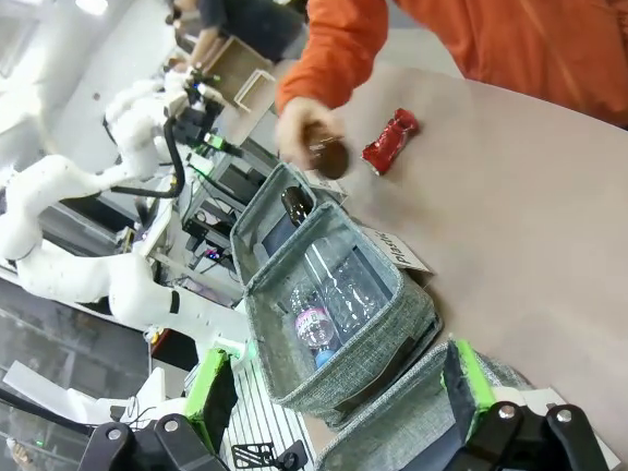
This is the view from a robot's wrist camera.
Could you check which is nearer to the camera, the spot at (391, 224) or the spot at (492, 249)?
=> the spot at (492, 249)
How far back from the lens is the spot at (618, 394)?
=> 261mm
Going by depth from the camera, is the spot at (596, 427) the nearer one relative to the spot at (81, 418)?
=> yes
Tell me which of the spot at (189, 117) and the spot at (548, 34) sits nearer to the lens.
=> the spot at (548, 34)
What is the true 3D distance from the spot at (548, 34) to the spot at (492, 249)?
=> 329mm
